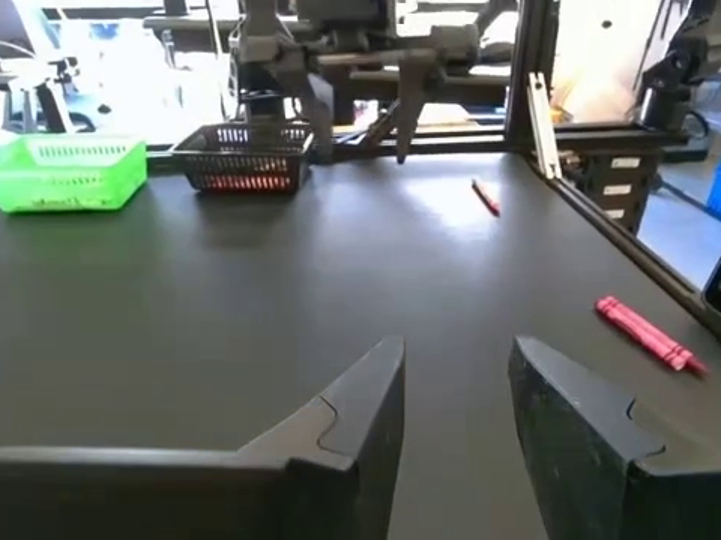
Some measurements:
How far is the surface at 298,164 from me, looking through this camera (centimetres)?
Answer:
56.9 centimetres
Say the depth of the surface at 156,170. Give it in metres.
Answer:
0.666 metres
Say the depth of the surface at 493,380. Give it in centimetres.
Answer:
31.6 centimetres
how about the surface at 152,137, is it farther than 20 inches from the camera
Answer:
yes
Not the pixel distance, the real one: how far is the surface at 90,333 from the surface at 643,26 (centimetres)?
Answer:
376.9 centimetres
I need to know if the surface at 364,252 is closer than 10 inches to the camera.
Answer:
no
